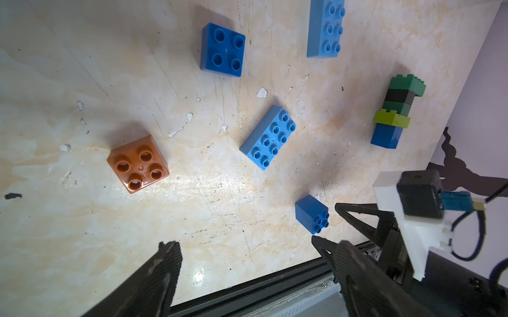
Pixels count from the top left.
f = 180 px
Input: The brown square brick at (137, 164) - up or down from the gripper axis in the wrist image? Return JSON.
Output: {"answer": "up"}
Input: Could you work out how far sideways the hand must move to line up with the brown square brick at (137, 164)? I need it in cm. Return JSON. Positive means right.
Output: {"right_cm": -9.1}
Input: Am I, at my fingertips, closer than 8.6 cm to the blue square brick at (222, 49)? Return JSON.
Output: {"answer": false}
Input: how far forward along the approach axis is the light blue oblong brick at (268, 137) relative to the finger tips
I need it in cm. Return JSON.
Output: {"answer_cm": 11.6}
Input: Across and up/down, how far is the light blue oblong brick at (268, 137) from where the TCP is pointing? I need it in cm. Return JSON. Use signs: + is right and up.
Output: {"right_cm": 1.3, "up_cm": 1.5}
Input: tcp to the brown square brick at (137, 164) along the approach axis, how far
I need it in cm. Return JSON.
Output: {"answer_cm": 5.6}
